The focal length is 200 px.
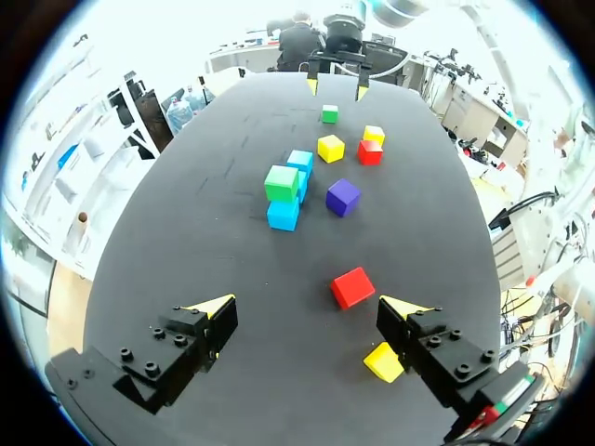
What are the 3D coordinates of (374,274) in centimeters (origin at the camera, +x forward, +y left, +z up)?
(20.9, -7.7, -5.4)

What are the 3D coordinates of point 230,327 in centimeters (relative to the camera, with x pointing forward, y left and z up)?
(9.0, 4.1, -5.4)

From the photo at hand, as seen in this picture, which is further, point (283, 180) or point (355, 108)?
point (355, 108)

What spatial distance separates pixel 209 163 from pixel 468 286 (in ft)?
1.493

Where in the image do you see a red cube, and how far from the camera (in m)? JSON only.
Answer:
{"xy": [353, 287], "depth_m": 0.174}

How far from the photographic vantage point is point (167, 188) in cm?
27.9

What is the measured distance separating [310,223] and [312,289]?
82mm

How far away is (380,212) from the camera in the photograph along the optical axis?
25.2 cm

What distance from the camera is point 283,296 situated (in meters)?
0.197

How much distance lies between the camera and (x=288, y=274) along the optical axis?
21.0cm

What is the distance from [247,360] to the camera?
0.160 metres

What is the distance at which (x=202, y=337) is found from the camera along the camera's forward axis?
6.1cm

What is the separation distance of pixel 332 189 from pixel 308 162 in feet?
0.186

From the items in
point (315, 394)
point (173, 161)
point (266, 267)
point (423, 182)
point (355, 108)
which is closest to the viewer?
point (315, 394)

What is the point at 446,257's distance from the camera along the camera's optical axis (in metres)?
0.215

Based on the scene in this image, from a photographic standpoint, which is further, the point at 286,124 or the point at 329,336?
the point at 286,124

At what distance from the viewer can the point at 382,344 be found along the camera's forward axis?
0.166m

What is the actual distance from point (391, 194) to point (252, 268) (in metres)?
0.217
